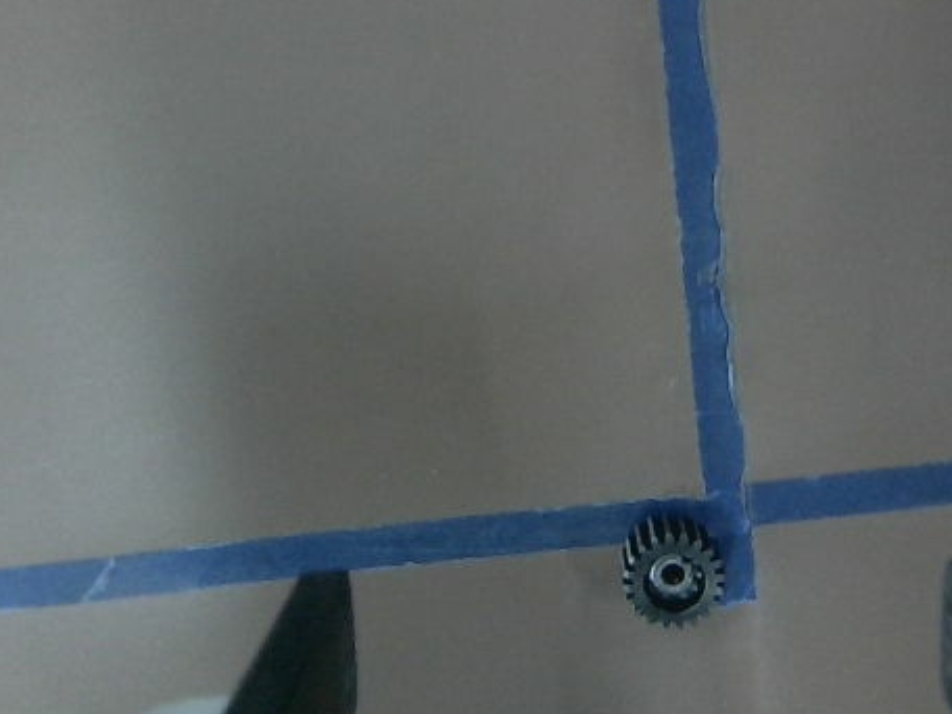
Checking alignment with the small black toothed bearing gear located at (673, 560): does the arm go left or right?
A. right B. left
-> A. right
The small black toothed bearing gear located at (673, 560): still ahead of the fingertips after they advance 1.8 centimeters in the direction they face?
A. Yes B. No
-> A. Yes
